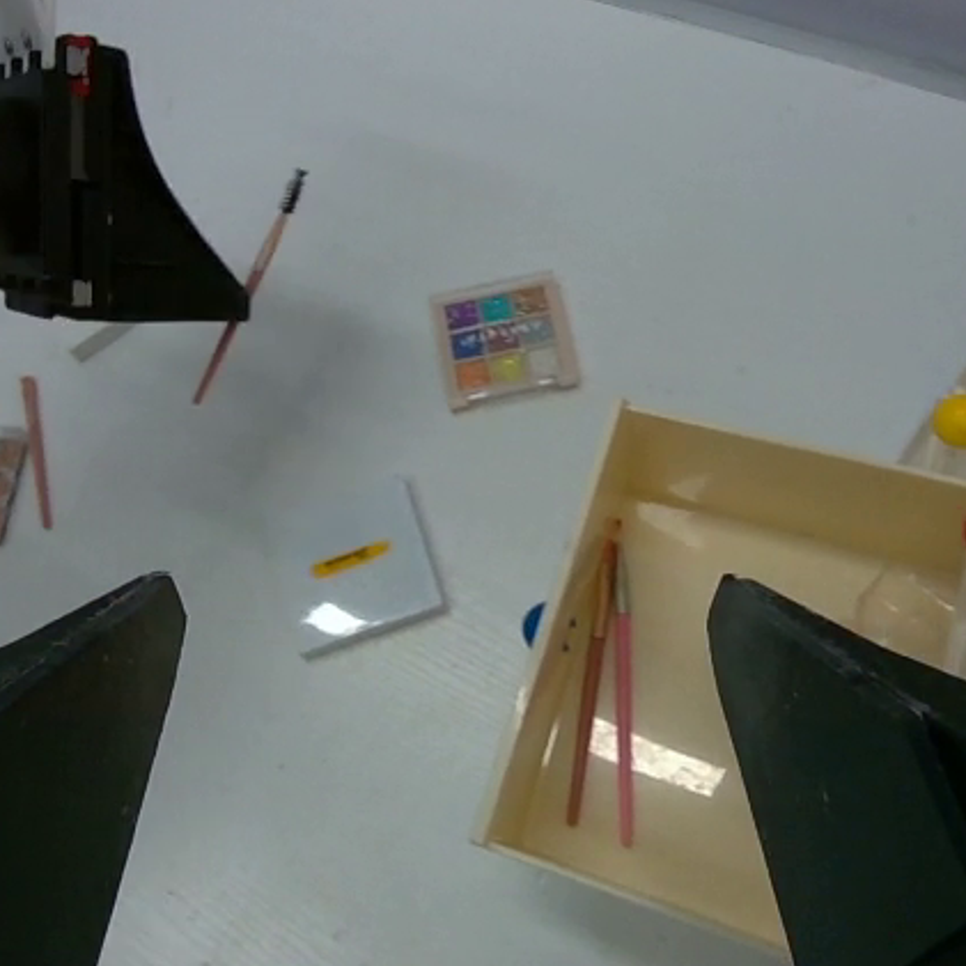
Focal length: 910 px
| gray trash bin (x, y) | not found |
| can see the white square card | YES |
| measured depth of the open drawer at (x=678, y=840) | 0.313 m |
| colourful eyeshadow palette position in the image | (x=505, y=340) |
| pixel of the pink pencil | (x=35, y=450) |
